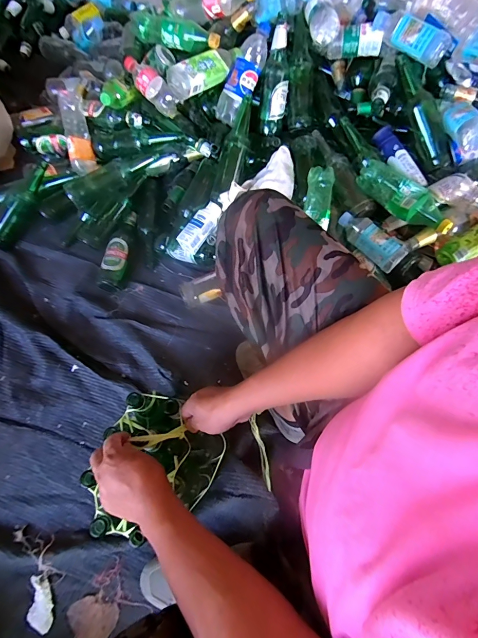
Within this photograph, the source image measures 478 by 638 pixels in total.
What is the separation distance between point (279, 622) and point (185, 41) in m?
1.096

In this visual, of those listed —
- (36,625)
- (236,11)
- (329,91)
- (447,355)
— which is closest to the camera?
(447,355)

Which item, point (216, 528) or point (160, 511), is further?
point (216, 528)

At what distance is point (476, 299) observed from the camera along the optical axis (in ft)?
0.893

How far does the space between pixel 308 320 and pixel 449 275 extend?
7.00 inches

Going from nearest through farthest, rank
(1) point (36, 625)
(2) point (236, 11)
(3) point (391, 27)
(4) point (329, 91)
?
(1) point (36, 625) < (3) point (391, 27) < (2) point (236, 11) < (4) point (329, 91)

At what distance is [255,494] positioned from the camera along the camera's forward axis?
748 mm

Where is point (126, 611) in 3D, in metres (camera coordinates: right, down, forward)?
(-0.231, 0.598, 0.714)

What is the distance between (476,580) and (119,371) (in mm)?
803

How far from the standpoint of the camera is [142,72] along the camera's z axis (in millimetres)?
847

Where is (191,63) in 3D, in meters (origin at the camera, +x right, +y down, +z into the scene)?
(-0.110, -0.589, 0.806)

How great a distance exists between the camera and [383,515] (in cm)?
25.6

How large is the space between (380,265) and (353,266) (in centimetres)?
40.2

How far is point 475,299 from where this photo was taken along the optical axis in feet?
0.895

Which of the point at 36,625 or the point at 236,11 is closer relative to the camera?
the point at 36,625

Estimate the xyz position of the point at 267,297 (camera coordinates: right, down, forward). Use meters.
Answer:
(0.037, -0.029, 0.467)

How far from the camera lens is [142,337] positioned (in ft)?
2.918

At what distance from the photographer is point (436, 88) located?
83.6 centimetres

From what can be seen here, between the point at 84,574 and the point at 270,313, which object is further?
the point at 84,574

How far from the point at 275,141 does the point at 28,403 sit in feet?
2.902

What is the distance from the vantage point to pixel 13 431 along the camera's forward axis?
81.4 centimetres

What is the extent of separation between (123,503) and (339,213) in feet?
2.613

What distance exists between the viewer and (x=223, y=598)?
33.1 centimetres
